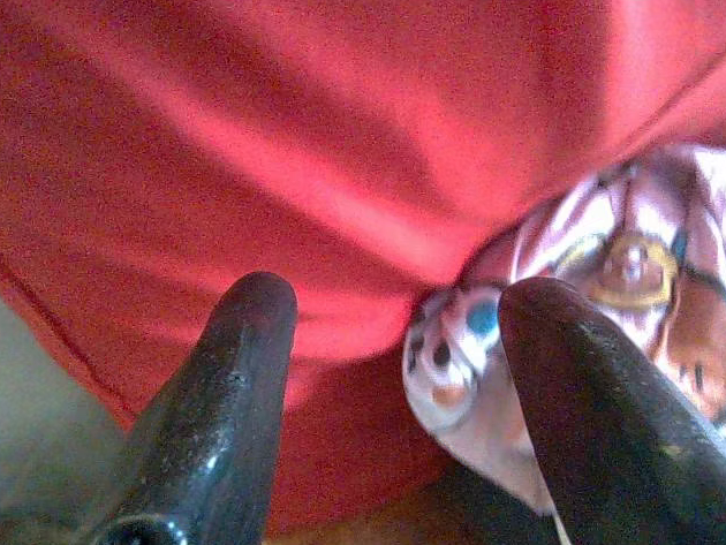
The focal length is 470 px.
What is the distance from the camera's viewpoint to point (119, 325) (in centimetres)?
19.2

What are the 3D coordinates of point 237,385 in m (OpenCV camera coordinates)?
(-0.017, 0.016, 0.065)

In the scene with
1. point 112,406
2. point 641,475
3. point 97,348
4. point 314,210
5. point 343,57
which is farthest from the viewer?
point 112,406

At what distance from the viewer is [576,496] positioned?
2.79 inches

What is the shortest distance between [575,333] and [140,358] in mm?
209

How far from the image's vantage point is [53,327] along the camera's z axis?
7.89 inches

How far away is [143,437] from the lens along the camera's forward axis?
2.30 inches

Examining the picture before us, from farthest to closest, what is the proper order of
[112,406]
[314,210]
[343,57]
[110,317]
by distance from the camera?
[112,406] → [110,317] → [314,210] → [343,57]

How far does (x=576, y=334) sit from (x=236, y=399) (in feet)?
0.175

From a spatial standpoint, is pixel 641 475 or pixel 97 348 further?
pixel 97 348

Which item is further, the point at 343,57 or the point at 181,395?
the point at 343,57

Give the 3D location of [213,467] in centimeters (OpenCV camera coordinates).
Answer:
(-1.8, 2.3, 5.6)

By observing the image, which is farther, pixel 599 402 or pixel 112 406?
pixel 112 406

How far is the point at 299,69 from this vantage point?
113mm

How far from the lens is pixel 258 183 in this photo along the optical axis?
135 mm

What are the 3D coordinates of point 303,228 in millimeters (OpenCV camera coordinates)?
(-20, -15, 157)

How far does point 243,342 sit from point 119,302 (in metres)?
0.127

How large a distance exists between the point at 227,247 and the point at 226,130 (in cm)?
4.6

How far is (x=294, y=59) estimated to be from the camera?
11.0 cm

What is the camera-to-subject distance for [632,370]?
65 mm

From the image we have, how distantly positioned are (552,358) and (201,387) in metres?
0.057

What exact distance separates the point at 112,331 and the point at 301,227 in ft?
0.340

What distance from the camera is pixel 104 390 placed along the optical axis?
10.41 inches
